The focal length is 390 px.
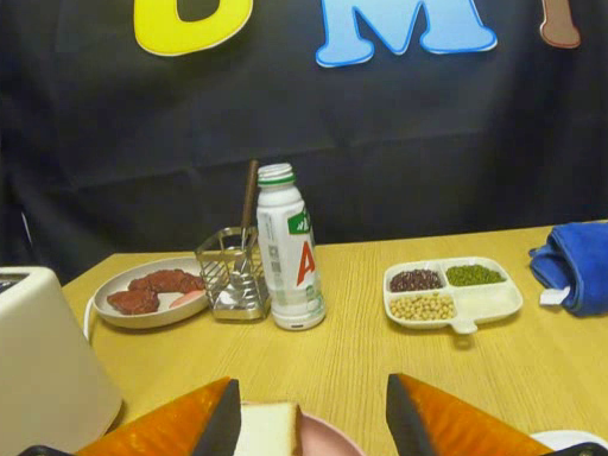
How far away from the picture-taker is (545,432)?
0.704ft

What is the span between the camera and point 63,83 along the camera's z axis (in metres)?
0.761

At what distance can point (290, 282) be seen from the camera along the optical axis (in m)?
0.424

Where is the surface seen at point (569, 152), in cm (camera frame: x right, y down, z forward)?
(56.6, -18.7, 67.8)

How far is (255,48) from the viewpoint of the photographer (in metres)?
0.710

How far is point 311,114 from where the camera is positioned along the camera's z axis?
28.87 inches

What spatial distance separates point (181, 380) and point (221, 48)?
0.706m

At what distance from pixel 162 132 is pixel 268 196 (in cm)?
50.1

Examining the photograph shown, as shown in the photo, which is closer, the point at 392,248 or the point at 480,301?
the point at 480,301

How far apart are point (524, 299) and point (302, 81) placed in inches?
23.43

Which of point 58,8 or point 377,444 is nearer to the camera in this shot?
point 377,444

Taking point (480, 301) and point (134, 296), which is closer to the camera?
point (480, 301)

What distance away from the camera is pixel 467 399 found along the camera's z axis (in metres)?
0.283

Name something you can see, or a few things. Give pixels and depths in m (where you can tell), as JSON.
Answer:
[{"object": "small plate", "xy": [116, 318], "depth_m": 0.463}, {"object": "white tray", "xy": [577, 438]}, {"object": "small white dish", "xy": [496, 302], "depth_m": 0.397}, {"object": "wire holder", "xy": [233, 276]}, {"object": "white bottle", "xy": [290, 249], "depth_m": 0.413}]

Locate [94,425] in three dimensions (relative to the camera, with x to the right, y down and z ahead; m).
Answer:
(-0.179, 0.191, 0.253)

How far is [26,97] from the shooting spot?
77.4 centimetres

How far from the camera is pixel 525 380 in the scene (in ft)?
0.941

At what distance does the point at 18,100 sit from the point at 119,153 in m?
0.400
